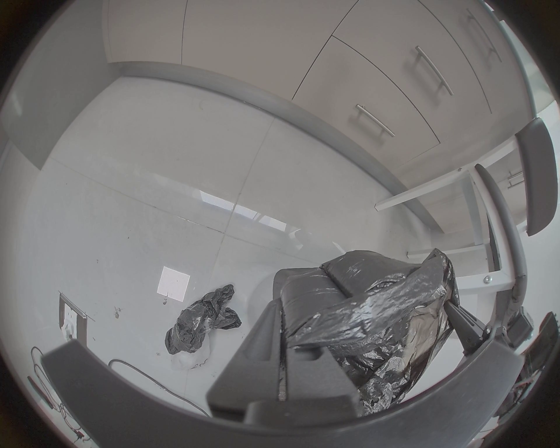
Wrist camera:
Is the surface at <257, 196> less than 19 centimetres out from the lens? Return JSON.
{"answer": false}
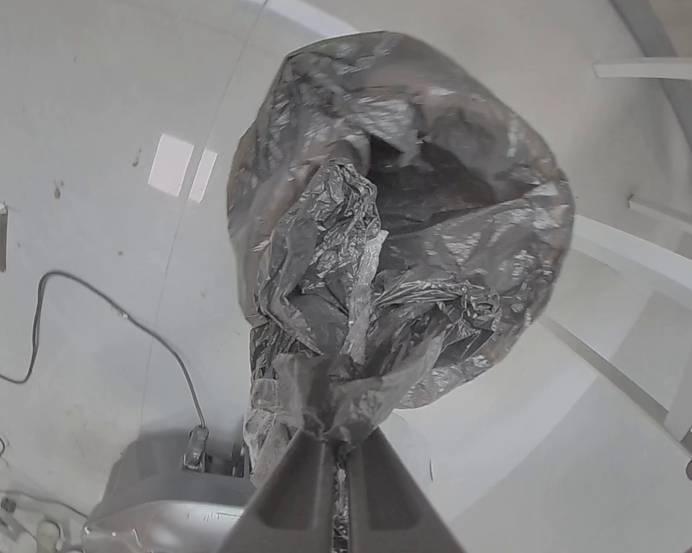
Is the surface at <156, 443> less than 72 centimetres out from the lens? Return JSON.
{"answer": true}
